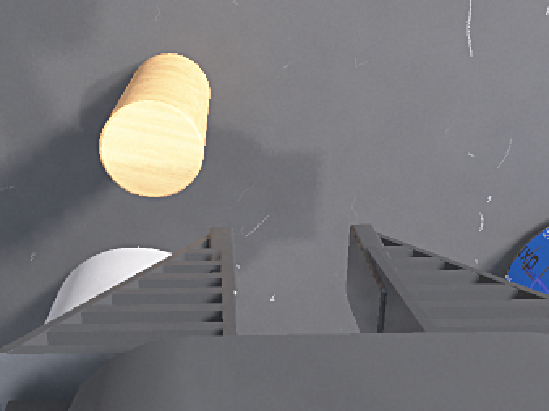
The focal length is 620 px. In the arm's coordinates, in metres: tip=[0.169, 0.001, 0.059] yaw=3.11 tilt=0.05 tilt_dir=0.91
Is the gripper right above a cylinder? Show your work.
Cylinder: at (157, 128)
Spot straight below the gripper: (268, 138)
Error right in the image ≈ -0.032 m
Error up in the image ≈ 0.023 m
Image right, in the arm's axes = (cos(yaw), sin(yaw)) = (cos(3.11), sin(3.11)) = (-1.000, 0.032)
Image up, in the arm's axes = (-sin(yaw), cos(yaw)) = (-0.032, -1.000)
Move = error right × image right + error up × image up = -0.032 × (-1.000, 0.032) + 0.023 × (-0.032, -1.000) = (0.031, -0.024) m
Goal = tip + move = (0.169, 0.001) + (0.031, -0.024) = (0.200, -0.023) m
Distance to move = √(0.031² + (-0.024)²) = 0.039 m
Lined up (within 0.02 m)? 0.039 ≥ 0.02, so no
